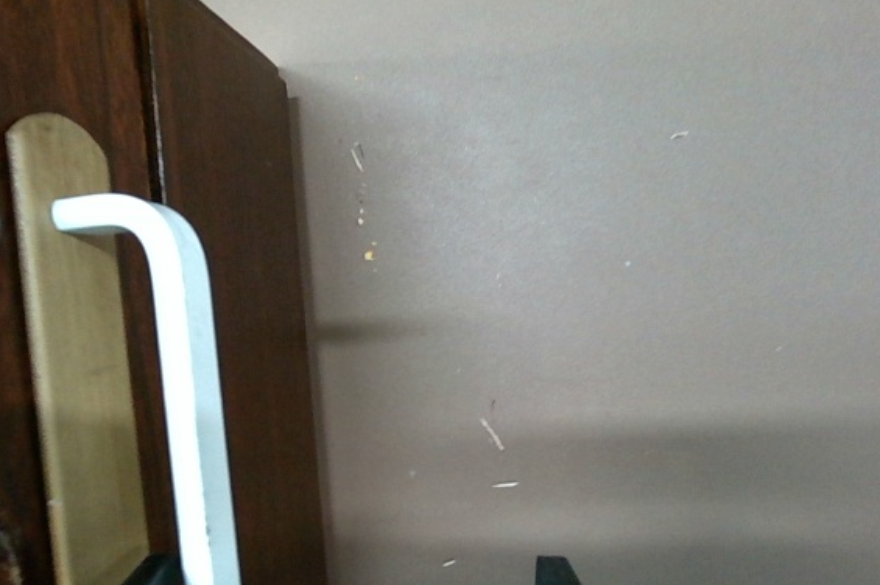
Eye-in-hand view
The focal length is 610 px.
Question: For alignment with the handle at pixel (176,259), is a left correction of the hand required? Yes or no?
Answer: Yes

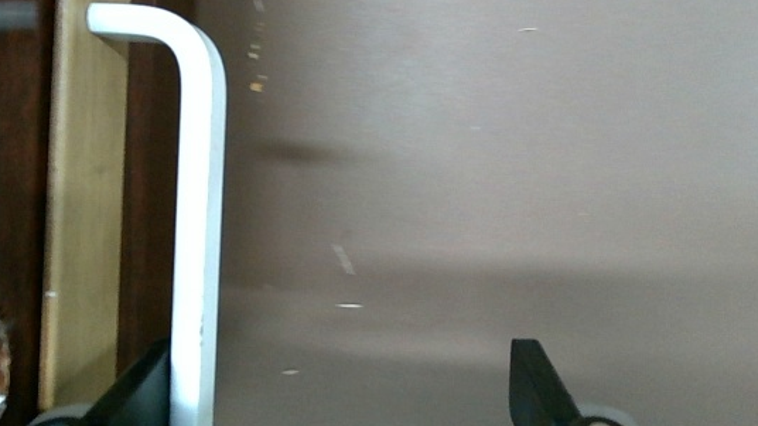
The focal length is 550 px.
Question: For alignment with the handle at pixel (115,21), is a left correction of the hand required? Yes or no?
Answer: Yes

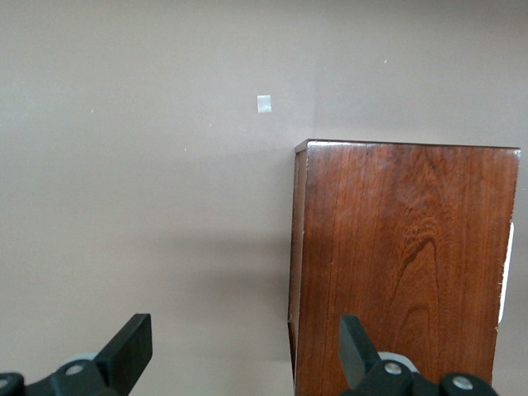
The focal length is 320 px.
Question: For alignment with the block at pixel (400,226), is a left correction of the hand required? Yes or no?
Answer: No

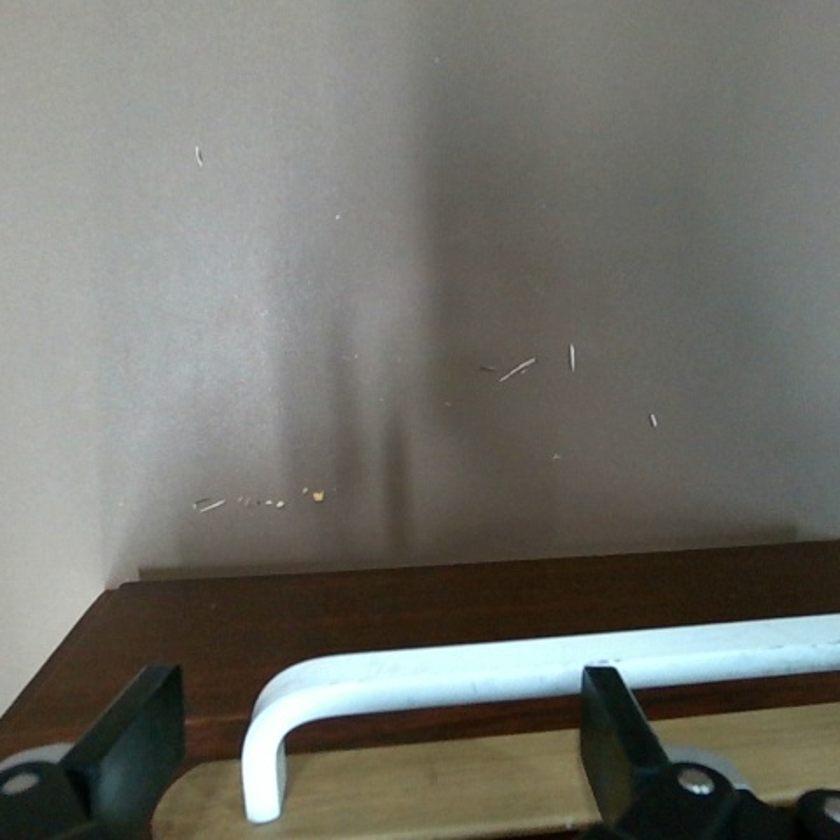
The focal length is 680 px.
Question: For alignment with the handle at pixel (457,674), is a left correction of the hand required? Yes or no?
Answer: No

